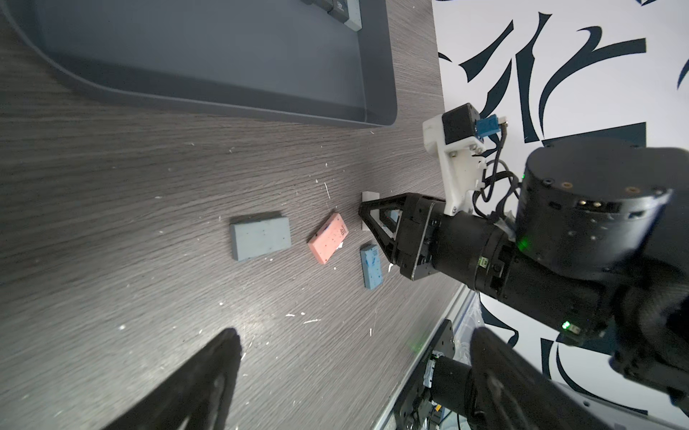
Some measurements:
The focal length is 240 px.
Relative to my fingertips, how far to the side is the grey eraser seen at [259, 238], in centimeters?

6.9 centimeters left

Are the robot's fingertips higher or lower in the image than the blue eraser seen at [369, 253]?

Lower

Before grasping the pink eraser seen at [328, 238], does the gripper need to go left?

Yes

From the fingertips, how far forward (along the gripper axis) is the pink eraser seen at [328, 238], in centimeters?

13.7 centimeters

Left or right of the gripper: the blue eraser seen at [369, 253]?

Right

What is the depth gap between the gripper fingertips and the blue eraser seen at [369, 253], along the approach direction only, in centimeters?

17.1 centimeters

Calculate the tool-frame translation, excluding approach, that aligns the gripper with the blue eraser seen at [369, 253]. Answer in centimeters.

2.3 centimeters right and 8.8 centimeters down

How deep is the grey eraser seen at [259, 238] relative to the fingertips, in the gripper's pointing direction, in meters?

0.091 meters

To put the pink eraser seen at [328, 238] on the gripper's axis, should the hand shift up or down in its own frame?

Down

